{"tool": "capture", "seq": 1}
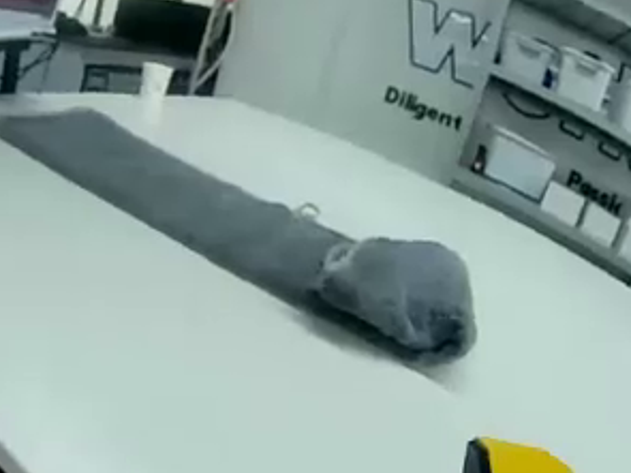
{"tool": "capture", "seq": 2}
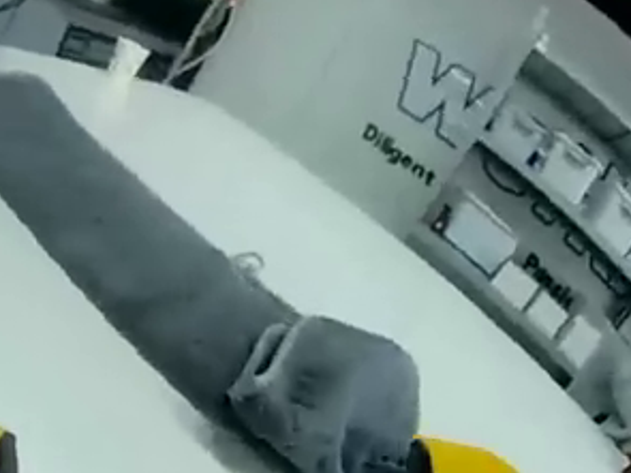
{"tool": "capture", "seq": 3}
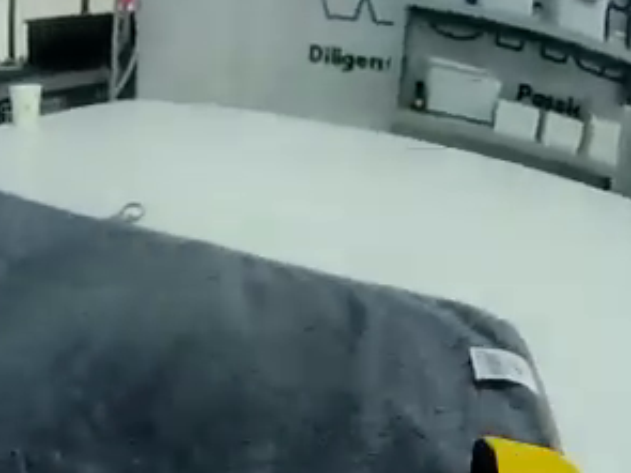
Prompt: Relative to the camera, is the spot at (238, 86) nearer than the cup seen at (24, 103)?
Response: no

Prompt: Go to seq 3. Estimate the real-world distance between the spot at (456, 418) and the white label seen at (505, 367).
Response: about 2.3 inches

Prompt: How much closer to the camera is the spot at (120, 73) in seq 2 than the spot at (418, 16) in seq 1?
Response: 70.3 inches

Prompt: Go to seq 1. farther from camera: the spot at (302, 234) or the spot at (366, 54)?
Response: the spot at (366, 54)

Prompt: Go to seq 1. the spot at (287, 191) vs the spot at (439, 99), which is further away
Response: the spot at (439, 99)

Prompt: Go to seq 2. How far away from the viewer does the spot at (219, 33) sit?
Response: about 101.8 inches

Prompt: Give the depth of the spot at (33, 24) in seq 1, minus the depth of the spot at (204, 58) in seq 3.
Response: -80.5 inches

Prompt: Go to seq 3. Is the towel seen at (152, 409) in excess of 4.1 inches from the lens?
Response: yes

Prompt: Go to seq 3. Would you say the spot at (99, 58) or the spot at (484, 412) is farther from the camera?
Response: the spot at (99, 58)

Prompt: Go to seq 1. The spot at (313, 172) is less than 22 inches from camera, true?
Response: no

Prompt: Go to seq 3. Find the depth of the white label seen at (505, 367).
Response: about 10.0 inches

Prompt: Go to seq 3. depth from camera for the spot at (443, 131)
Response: about 88.0 inches

